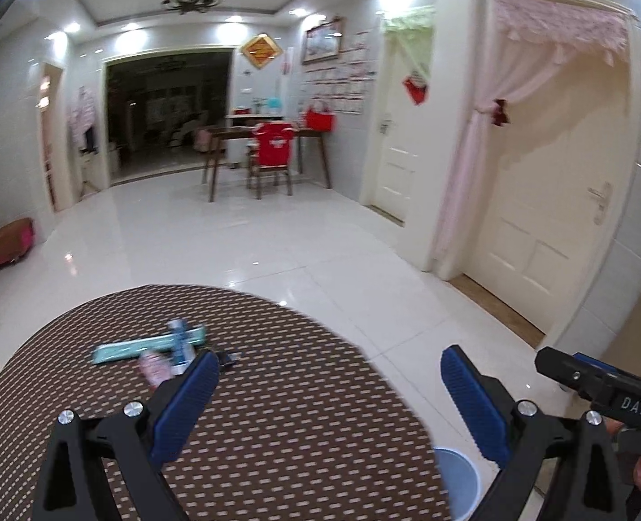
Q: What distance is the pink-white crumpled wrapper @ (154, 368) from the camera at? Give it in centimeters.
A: Estimated at 22.7 centimeters.
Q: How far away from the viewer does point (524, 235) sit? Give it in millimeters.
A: About 1367 millimeters from the camera.
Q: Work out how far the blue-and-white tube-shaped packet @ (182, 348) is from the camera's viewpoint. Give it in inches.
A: Maybe 10.2 inches.
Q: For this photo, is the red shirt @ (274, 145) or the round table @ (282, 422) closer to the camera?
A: The round table is closer to the camera.
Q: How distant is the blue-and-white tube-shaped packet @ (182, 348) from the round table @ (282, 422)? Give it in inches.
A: Close to 5.2 inches.
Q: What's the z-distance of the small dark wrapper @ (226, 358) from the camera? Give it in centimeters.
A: About 26.2 centimeters from the camera.
